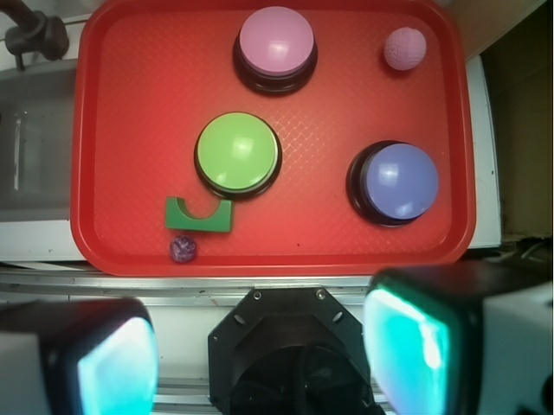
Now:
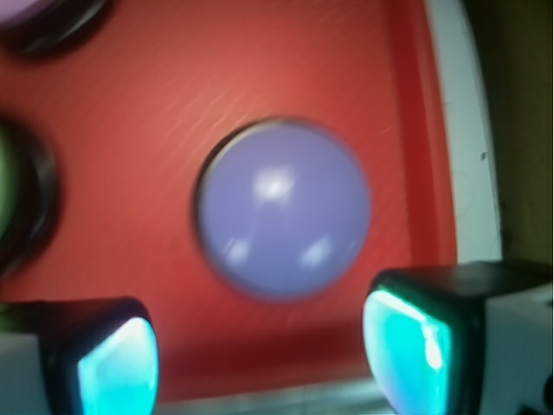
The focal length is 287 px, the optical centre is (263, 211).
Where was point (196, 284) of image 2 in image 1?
[342, 220]
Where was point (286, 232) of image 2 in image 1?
[401, 192]
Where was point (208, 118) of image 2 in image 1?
[355, 138]
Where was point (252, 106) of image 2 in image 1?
[377, 135]
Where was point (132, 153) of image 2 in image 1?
[317, 151]
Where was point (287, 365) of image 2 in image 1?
[384, 269]
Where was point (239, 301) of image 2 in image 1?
[362, 232]
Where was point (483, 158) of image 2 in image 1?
[492, 174]
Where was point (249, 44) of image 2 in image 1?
[377, 104]
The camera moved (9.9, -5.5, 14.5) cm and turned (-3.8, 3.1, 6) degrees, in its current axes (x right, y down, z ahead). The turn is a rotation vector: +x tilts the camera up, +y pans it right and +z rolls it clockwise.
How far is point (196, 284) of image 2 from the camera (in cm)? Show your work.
Same point in image 1: (342, 220)
Lens distortion: small
With the camera's turn undone = (342, 220) rotated by (3.8, -3.1, -6) degrees = (325, 194)
Disparity in x = 325 − 196 = 129 px
Pixels from centre = 325 − 263 = 62 px
Depth = (focal length × move right − pixels from centre × move ahead) / disparity = (287 × 9.9 − 62 × 14.5) / 129 = (2841.3 − 899) / 129 = 1942.3 / 129 = 15.1 cm
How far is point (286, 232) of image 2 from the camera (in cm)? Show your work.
Same point in image 1: (401, 192)
Lens distortion: small
With the camera's turn undone = (401, 192) rotated by (3.8, -3.1, -6) degrees = (380, 160)
Disparity in x = 380 − 286 = 94 px
Pixels from centre = 380 − 263 = 117 px
Depth = (focal length × move right − pixels from centre × move ahead) / disparity = (287 × 9.9 − 117 × 14.5) / 94 = (2841.3 − 1696.5) / 94 = 1144.8 / 94 = 12.2 cm
